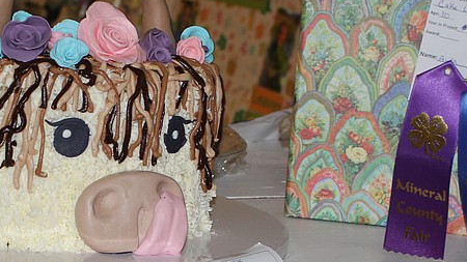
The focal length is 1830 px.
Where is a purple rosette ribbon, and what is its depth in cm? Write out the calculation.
Location: (426, 163)
Edges: (411, 253), (442, 63)
Size in the image = sqrt((442 - 411)^2 + (253 - 63)^2) = 193 px
Physical size: about 12.8 cm
Depth = focal length * physical size / size in the image = 1830 * 12.8 / 193 = 121.4 cm
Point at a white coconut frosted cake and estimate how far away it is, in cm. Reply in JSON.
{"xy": [40, 128], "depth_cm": 108.8}
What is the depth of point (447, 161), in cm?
121.1
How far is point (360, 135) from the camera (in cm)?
124.5
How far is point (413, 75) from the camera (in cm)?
122.8
